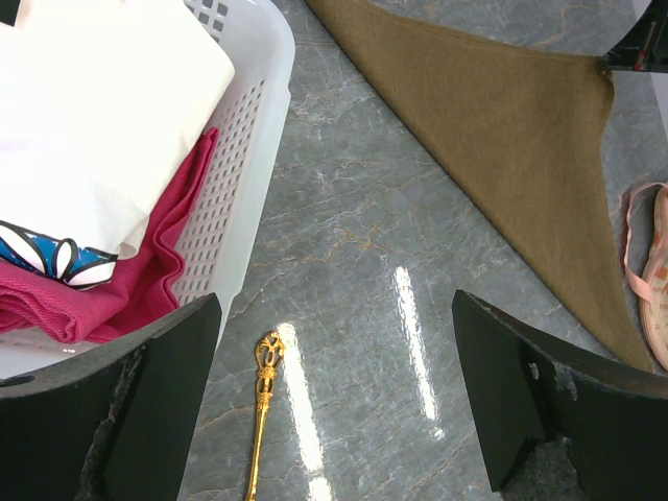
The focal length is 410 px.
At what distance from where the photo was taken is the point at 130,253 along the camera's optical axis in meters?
0.26

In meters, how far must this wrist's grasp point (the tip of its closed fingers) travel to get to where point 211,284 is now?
0.12

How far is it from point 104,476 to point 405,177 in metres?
0.40

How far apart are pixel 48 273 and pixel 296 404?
0.22 m

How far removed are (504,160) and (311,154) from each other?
0.25 meters

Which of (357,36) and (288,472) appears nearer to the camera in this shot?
(288,472)

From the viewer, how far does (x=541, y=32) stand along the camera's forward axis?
22.48 inches

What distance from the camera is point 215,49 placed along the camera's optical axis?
0.28 metres

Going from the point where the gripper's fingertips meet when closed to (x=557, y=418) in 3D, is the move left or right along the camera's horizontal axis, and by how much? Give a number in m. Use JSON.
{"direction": "right", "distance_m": 0.044}

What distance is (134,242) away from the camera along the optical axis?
25.4cm

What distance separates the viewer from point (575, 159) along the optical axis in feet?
1.84

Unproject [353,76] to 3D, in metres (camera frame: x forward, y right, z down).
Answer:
(0.425, 0.014, -0.184)

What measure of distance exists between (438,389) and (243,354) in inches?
8.13

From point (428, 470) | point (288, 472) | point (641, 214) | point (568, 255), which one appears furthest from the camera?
point (641, 214)

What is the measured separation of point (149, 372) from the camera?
9.4 centimetres

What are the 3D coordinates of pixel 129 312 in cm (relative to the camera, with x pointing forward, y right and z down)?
(26.7, -13.8, 4.0)

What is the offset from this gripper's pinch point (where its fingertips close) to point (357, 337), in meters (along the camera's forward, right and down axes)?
(0.238, 0.019, 0.062)

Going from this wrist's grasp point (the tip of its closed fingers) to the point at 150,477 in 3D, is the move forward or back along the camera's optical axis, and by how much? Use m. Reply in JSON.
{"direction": "back", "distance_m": 0.054}

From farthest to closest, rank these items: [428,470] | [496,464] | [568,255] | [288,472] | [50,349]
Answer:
[568,255] → [428,470] → [288,472] → [50,349] → [496,464]

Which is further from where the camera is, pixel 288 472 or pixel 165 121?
pixel 288 472

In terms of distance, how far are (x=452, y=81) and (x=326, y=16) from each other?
167 millimetres

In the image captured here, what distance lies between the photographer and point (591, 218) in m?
0.56

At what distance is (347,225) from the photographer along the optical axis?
39.9 centimetres

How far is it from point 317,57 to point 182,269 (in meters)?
0.26

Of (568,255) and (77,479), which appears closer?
(77,479)

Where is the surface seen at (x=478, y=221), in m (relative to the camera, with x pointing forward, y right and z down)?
(0.472, 0.161, -0.035)

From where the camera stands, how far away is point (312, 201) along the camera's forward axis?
0.39 m
